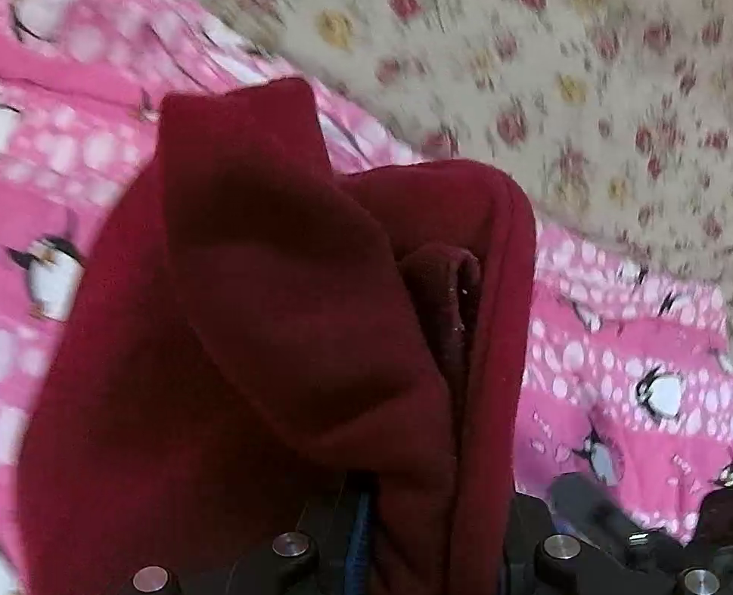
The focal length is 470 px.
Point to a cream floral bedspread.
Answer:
(582, 20)

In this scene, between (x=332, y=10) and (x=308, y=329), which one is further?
(x=332, y=10)

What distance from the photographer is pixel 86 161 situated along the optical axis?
22.8 cm

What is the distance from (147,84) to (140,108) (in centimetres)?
1.5

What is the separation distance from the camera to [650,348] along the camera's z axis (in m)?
0.364

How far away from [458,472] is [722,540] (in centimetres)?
19.9

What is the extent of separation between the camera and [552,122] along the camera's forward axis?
308 millimetres

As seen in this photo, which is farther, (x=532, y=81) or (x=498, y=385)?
(x=532, y=81)

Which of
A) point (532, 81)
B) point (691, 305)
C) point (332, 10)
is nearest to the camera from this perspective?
point (332, 10)

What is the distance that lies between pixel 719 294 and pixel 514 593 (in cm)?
49.3

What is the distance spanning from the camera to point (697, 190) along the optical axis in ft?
1.188

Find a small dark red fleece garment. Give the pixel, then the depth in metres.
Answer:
[280,315], 0.103 metres

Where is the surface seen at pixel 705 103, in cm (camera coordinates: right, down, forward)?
(31.0, -19.6, 32.8)

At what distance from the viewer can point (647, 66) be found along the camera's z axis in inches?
12.01

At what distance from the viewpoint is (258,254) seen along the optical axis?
0.354 feet

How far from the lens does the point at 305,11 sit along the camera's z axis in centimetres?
24.0

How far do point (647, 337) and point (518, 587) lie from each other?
0.380 m

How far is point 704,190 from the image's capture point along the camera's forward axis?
363mm

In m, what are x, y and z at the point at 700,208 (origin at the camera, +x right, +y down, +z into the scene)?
(0.323, -0.097, 0.367)
